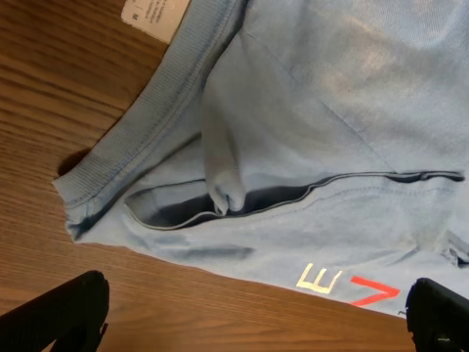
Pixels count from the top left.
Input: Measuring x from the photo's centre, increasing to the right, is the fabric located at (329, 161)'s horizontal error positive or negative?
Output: positive
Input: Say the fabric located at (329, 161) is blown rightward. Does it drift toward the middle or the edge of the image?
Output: the edge
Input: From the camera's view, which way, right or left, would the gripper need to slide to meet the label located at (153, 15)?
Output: left
